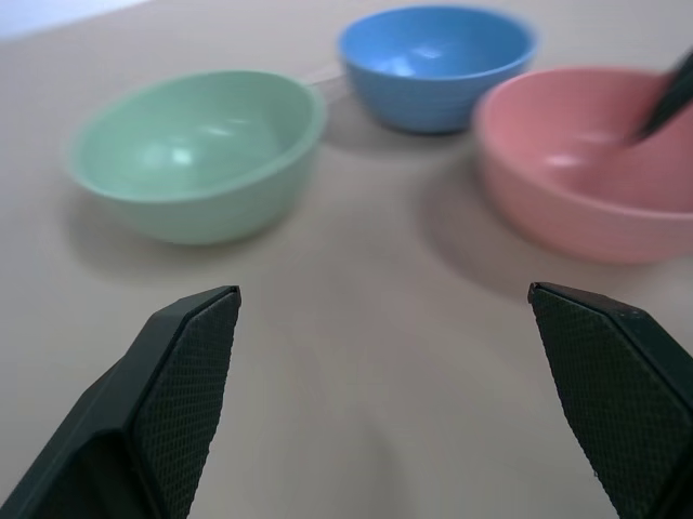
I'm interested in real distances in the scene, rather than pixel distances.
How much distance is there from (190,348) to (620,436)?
2.87 inches

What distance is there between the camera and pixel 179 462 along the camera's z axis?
0.067m

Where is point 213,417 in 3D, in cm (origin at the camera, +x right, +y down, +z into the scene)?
(-2.6, 3.0, 8.2)

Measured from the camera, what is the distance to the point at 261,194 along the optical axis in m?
0.210

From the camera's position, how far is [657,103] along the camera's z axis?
0.754 feet

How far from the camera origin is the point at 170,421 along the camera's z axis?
6.4cm

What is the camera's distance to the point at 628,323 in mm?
72

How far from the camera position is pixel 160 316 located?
7.6 cm

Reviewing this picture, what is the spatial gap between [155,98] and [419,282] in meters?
0.201

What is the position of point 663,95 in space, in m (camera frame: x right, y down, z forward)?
(0.170, -0.089, 0.226)

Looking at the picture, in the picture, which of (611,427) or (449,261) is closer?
(611,427)

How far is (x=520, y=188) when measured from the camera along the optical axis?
0.190 m

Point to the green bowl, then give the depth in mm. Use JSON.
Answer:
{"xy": [194, 152], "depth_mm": 288}

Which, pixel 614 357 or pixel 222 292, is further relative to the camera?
pixel 222 292

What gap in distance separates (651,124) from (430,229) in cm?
13.4

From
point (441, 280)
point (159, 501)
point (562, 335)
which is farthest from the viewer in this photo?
point (441, 280)

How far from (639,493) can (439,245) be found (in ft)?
0.563

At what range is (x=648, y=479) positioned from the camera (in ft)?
0.208
